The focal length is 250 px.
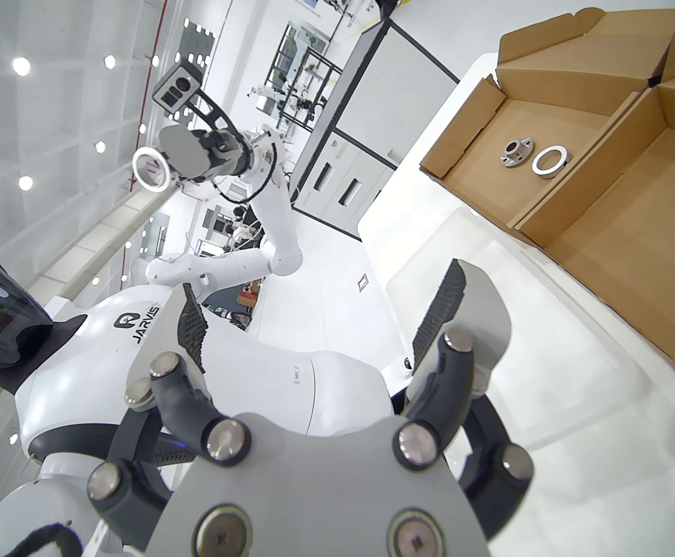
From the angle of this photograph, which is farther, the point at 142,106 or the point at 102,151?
the point at 142,106

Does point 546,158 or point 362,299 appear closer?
point 546,158

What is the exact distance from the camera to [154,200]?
5.58 m

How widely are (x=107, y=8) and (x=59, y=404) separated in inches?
235.07

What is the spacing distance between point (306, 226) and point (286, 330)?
1981 millimetres

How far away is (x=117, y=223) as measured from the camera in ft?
16.66

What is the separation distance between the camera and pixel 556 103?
0.38 m

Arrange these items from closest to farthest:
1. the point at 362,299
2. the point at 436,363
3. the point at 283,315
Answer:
1. the point at 436,363
2. the point at 362,299
3. the point at 283,315

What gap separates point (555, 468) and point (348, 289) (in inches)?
91.60

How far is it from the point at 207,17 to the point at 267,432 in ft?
22.63

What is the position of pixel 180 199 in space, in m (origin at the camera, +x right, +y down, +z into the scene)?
(-3.158, -1.572, 5.598)

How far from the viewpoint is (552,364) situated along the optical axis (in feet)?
0.95

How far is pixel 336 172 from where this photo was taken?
960 millimetres

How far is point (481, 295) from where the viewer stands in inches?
3.15

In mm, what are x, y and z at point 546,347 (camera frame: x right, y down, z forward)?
(285, 99, 300)

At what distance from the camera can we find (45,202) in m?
3.90

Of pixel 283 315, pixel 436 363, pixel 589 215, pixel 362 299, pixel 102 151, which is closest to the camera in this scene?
pixel 436 363

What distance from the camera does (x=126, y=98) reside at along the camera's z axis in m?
4.68

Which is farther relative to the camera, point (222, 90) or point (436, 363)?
point (222, 90)

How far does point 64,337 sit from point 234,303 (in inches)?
232.94

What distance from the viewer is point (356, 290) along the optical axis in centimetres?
243.1

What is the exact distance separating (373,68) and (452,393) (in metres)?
1.03

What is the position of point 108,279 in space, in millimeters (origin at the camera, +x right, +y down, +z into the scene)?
(-4739, 202, 5545)
